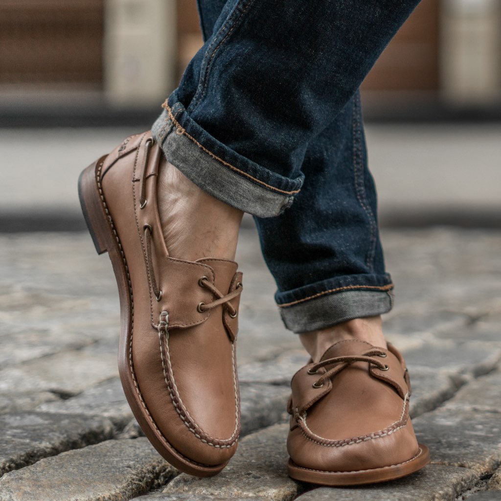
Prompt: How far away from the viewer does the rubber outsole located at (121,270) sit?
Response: approximately 34.2 inches

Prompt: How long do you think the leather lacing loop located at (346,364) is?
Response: approximately 2.4 inches

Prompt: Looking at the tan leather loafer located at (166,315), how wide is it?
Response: approximately 3.7 inches

